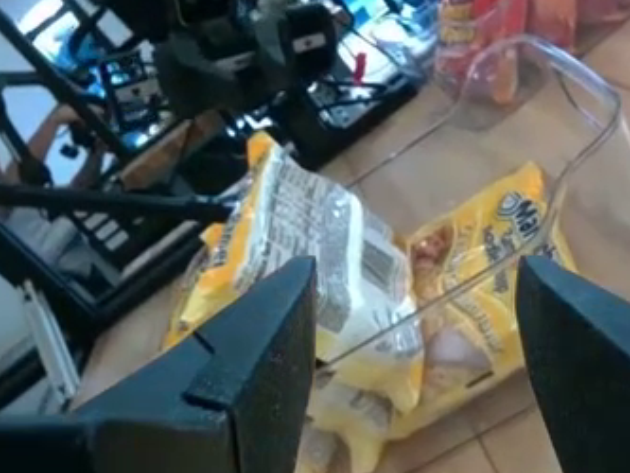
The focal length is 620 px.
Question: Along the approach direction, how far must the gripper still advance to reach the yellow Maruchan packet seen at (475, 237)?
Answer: About 9 inches

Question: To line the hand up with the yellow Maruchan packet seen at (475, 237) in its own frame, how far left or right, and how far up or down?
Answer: Right by 2 inches, down by 4 inches

